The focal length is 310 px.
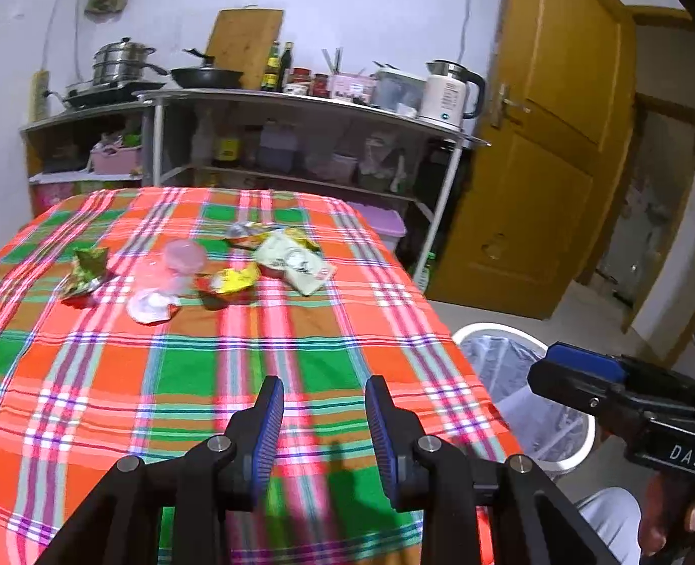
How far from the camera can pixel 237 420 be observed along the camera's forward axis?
8.6 centimetres

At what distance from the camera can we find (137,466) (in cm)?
5.6

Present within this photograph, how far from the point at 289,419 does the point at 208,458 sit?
12.7 centimetres

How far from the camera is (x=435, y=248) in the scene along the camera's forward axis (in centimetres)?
127.7

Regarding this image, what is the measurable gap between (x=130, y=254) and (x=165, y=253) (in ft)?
0.25

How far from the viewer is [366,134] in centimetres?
109.1

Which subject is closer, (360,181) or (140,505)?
(140,505)

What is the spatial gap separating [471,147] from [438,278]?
1.877 feet

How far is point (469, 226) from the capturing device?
1.18 m

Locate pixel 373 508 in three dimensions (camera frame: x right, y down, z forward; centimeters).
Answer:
(1.7, 12.6, 14.0)

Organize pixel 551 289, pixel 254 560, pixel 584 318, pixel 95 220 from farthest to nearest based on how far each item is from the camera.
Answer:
1. pixel 584 318
2. pixel 551 289
3. pixel 95 220
4. pixel 254 560

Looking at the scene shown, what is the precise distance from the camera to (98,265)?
0.23 metres

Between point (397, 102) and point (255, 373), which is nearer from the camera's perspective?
point (255, 373)

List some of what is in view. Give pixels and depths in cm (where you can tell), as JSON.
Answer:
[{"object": "yellow wrapper", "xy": [235, 279], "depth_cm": 26.0}, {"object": "clear pink plastic cup", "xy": [181, 260]}, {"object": "table", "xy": [78, 404], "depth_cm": 13.5}, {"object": "white lid", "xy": [151, 308], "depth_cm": 23.3}, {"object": "pale flat pouch", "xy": [292, 262], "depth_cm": 33.0}, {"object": "green crumpled wrapper", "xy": [87, 273]}]

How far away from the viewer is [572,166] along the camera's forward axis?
3.405ft

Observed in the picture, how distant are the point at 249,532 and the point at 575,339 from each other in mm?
1904

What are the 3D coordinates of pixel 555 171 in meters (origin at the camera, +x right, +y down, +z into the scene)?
(0.902, -0.493, 1.054)

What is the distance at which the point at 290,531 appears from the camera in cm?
11.9
